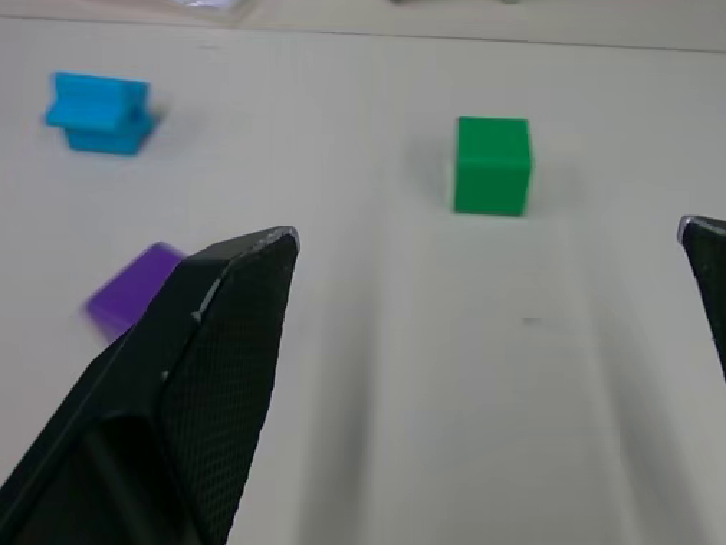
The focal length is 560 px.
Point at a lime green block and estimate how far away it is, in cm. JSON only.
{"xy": [495, 145], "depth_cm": 21.0}
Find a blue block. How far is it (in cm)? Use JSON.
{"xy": [101, 112], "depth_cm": 22.9}
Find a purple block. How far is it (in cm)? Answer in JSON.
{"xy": [117, 307], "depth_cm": 15.4}
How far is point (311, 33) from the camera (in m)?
0.324
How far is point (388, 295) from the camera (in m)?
0.190
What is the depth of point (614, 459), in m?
0.152
